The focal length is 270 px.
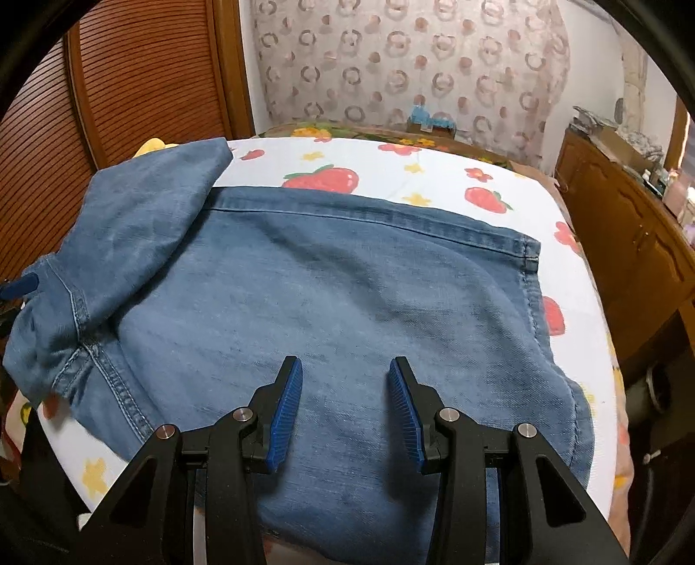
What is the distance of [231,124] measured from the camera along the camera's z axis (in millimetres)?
1045

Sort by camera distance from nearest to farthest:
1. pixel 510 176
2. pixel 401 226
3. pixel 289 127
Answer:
1. pixel 401 226
2. pixel 510 176
3. pixel 289 127

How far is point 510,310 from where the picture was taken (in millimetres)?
135

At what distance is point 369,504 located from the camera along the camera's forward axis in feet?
0.292

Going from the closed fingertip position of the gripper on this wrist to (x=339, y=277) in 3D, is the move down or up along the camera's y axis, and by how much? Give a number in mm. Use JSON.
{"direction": "up", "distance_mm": 48}

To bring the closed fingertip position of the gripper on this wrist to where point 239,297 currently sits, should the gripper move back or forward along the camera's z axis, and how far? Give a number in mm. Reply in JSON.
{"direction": "forward", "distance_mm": 34}

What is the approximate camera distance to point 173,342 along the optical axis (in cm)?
14.1

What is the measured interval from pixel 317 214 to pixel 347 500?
0.610 feet

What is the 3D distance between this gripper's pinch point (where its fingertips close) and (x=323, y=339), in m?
0.022

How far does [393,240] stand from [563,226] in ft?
0.605

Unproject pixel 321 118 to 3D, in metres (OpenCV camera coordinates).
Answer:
(-0.168, -1.328, 1.719)

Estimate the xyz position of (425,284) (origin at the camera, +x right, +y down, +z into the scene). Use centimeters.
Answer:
(4.7, -0.7, 15.4)

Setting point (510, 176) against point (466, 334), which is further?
point (510, 176)

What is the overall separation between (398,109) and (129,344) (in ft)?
6.504

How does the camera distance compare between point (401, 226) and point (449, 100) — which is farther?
point (449, 100)

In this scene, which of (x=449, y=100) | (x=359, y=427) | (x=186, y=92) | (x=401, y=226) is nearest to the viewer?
(x=359, y=427)

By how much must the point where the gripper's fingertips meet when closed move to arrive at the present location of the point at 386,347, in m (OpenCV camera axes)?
(0.020, -0.011, 0.006)

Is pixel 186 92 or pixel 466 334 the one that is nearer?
pixel 466 334

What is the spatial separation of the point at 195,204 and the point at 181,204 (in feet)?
0.045

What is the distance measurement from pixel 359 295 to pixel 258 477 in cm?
11.0

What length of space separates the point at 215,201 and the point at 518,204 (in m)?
0.304

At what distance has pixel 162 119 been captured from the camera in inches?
26.87

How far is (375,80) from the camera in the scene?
1.391 metres

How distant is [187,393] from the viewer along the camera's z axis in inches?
4.75

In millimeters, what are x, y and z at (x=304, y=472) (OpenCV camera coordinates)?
(-17, 75, 98)

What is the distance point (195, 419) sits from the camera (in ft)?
0.368

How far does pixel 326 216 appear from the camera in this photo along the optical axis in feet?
0.655
